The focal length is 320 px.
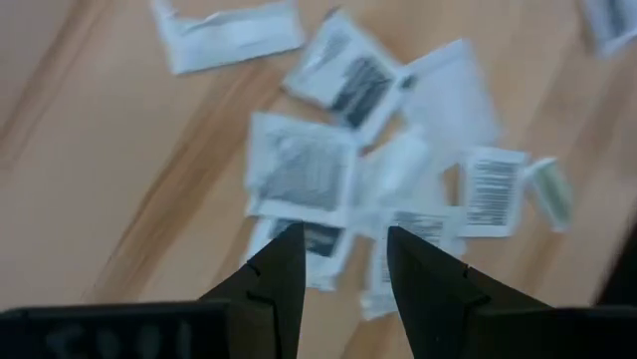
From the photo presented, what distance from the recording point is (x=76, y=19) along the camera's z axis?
0.13m

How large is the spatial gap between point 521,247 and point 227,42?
222 millimetres

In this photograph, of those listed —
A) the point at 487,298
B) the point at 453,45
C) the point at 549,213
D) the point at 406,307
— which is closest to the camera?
the point at 487,298

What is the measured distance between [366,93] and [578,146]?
170 millimetres

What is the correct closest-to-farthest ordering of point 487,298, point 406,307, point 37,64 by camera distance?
point 487,298, point 406,307, point 37,64

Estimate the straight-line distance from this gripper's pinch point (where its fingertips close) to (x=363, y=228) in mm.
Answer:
69

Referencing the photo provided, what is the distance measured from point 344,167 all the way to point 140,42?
107 millimetres

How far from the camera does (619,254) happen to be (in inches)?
10.04

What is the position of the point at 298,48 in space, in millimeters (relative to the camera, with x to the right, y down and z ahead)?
(-11, -64, 154)

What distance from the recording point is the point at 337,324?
0.594 feet

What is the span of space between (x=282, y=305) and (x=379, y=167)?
0.394 feet

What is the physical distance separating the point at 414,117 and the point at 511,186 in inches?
3.39

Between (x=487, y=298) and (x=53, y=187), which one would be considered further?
(x=53, y=187)

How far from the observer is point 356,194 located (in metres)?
0.17

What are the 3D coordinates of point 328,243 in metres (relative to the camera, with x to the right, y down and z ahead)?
(0.004, 0.033, 0.171)

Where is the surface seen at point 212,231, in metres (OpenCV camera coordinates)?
(-0.052, 0.024, 0.153)

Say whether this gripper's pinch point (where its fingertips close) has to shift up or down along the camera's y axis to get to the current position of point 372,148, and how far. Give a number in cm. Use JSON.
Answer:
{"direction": "up", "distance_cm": 3.7}

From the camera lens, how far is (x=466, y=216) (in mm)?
198

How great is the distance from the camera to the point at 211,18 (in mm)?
141

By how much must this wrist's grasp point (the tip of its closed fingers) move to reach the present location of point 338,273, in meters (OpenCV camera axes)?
(0.000, 0.031, 0.067)

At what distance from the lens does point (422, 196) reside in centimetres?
18.6

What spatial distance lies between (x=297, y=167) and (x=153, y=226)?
7.1 cm

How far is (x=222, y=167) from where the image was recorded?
0.15 m

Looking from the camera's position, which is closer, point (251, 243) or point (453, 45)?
point (251, 243)

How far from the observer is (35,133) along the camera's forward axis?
127 millimetres

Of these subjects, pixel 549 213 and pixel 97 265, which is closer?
pixel 97 265

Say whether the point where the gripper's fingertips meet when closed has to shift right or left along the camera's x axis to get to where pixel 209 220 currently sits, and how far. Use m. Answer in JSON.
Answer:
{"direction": "left", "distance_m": 0.063}
